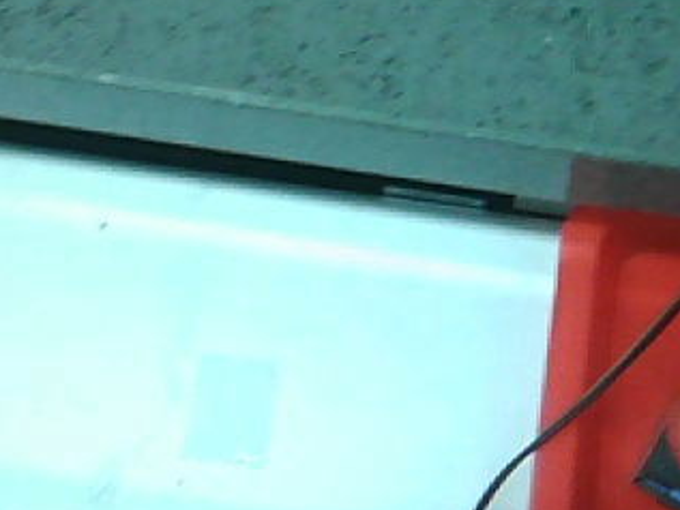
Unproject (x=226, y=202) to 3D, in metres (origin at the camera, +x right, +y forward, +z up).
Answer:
(-0.044, 0.409, 0.020)

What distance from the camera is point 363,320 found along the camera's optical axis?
1.277ft

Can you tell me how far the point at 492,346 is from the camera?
0.382 m

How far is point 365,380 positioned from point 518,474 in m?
0.064

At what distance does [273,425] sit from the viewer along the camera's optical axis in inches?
14.95

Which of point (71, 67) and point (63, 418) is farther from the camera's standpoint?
point (63, 418)

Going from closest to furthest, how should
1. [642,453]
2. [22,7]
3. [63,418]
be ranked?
[22,7] → [642,453] → [63,418]

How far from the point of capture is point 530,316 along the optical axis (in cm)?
38.4

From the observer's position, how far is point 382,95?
313 mm

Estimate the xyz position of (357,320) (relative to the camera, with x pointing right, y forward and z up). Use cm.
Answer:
(0.6, 38.9, -2.4)

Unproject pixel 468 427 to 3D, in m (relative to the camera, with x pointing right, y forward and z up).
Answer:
(0.046, 0.373, -0.062)

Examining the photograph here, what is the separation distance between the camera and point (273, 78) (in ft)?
1.043

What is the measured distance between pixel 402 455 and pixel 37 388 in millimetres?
137

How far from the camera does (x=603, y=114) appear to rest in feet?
1.001

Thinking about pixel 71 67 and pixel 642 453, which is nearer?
pixel 71 67

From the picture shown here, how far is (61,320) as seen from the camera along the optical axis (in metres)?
0.401

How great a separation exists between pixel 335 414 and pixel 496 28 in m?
0.148

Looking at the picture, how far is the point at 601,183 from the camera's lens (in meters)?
0.318

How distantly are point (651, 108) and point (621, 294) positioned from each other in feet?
0.303

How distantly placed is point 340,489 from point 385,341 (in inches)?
2.21

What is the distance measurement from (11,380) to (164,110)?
130mm

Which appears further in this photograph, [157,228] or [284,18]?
[157,228]

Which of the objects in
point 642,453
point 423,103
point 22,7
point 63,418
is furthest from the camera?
point 63,418
